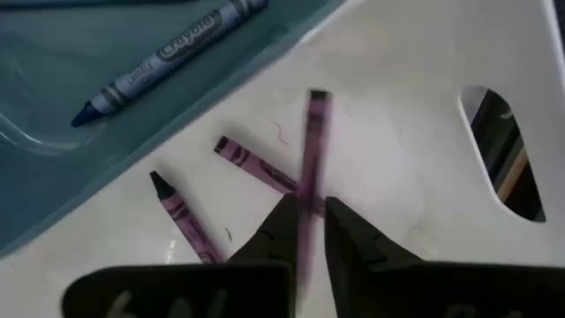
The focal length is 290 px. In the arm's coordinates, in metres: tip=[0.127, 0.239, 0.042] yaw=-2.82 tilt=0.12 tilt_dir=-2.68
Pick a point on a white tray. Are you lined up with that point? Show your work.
White tray: pixel (415, 151)
Spot straight below the gripper: (300, 177)
Offset right in the picture ~ 0.058 m
Offset up in the picture ~ 0.011 m
Picture right, in the arm's axes = (cos(yaw), sin(yaw)) = (cos(-2.82), sin(-2.82)) = (-0.949, -0.316)
Picture up, in the arm's axes = (-sin(yaw), cos(yaw)) = (0.316, -0.949)
Move = offset right * picture right + offset up * picture up = 0.058 * (-0.949, -0.316) + 0.011 * (0.316, -0.949) = (-0.052, -0.029) m
Goal = tip + move = (0.127, 0.239) + (-0.052, -0.029) = (0.075, 0.210) m
Distance to move = sqrt((-0.052)**2 + (-0.029)**2) = 0.060 m
Lined up (within 0.02 m)? 0.060 >= 0.02, so no
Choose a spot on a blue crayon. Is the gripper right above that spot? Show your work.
Blue crayon: pixel (163, 57)
Spot straight below the gripper: (300, 177)
Offset right in the picture ~ -0.053 m
Offset up in the picture ~ 0.055 m
Picture right, in the arm's axes = (cos(yaw), sin(yaw)) = (cos(-2.82), sin(-2.82)) = (-0.949, -0.316)
Picture up, in the arm's axes = (-sin(yaw), cos(yaw)) = (0.316, -0.949)
Move = offset right * picture right + offset up * picture up = -0.053 * (-0.949, -0.316) + 0.055 * (0.316, -0.949) = (0.068, -0.035) m
Goal = tip + move = (0.127, 0.239) + (0.068, -0.035) = (0.195, 0.204) m
Distance to move = sqrt(0.068**2 + (-0.035)**2) = 0.076 m
Lined up (within 0.02 m)? 0.076 >= 0.02, so no
